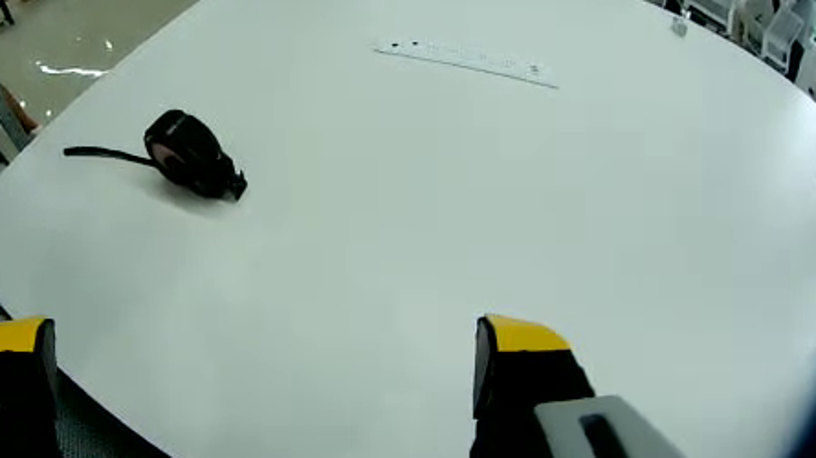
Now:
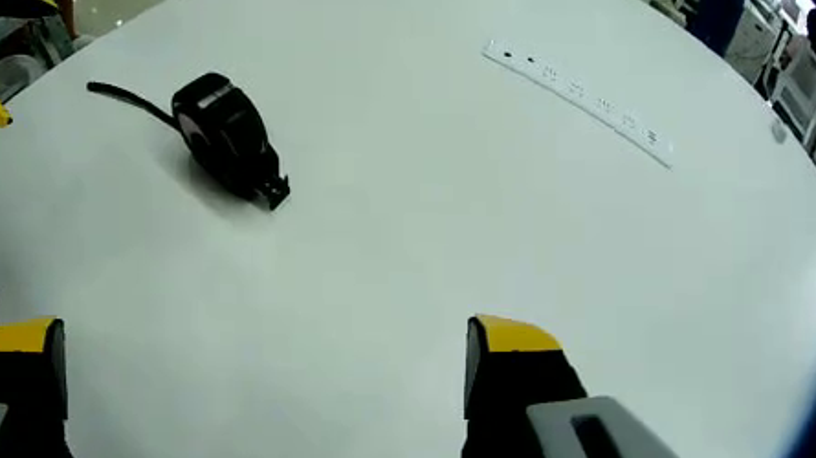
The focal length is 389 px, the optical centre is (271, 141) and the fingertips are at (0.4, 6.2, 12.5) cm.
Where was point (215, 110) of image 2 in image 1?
[179, 134]
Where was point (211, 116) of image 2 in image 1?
[178, 139]
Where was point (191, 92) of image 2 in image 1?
[158, 126]
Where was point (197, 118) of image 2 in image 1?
[167, 143]
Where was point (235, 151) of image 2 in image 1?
[202, 159]
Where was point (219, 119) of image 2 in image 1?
[184, 140]
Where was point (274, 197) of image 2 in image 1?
[236, 189]
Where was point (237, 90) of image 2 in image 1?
[191, 117]
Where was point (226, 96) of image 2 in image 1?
[184, 122]
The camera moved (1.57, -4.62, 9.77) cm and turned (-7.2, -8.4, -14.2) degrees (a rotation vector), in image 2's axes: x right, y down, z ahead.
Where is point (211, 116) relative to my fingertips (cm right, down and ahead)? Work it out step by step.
Match in image 1: (178, 139)
Lens distortion: small
Without the rotation = (178, 139) rotated by (7.2, 8.4, 14.2) degrees = (245, 75)
Shift in y = 75 - 116 = -41 px
Pixels from centre = 75 - 141 = -66 px
Depth = (focal length * move down - pixels from centre * move ahead) / shift = (389 * (-4.62) - (-66) * 9.77) / (-41) = (-1797.18 - (-644.82)) / (-41) = -1152.36 / (-41) = 28.1 cm
Right of the camera = (x - centre x) * depth / focal length = (211 - 271) * 28.1 / 389 = -4.3 cm
Down from the camera = (y - centre y) * depth / focal length = (116 - 141) * 28.1 / 389 = -1.8 cm
Offset = (right, down, depth) - fingertips = (-4.3, -1.8, 28.1) - (0.4, 6.2, 12.5) = (-4.7, -8.0, 15.6) cm
Between the fingers? no
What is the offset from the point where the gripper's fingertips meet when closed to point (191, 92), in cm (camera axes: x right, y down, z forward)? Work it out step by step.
Match in image 1: (158, 126)
Lens distortion: too large to triangulate
Estimated depth ~ 28.8 cm
Right of the camera ~ -6.1 cm
Down from the camera ~ -3.7 cm
Offset = (right, down, depth) - fingertips = (-6.1, -3.7, 28.8) - (0.4, 6.2, 12.5) = (-6.5, -9.9, 16.3) cm
Between the fingers? no
